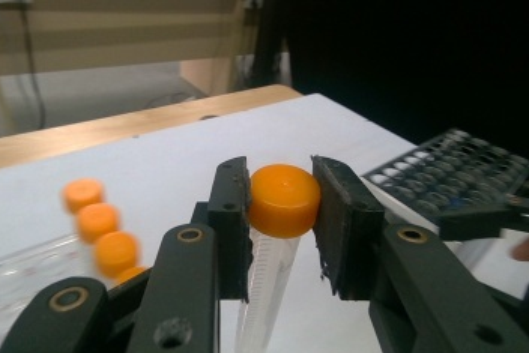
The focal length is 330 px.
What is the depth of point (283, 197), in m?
0.09
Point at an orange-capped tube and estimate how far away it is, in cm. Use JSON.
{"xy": [96, 215], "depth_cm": 16.7}
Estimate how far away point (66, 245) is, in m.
0.21
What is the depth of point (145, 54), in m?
1.58
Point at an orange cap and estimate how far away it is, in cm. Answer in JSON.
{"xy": [284, 188], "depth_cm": 9.5}
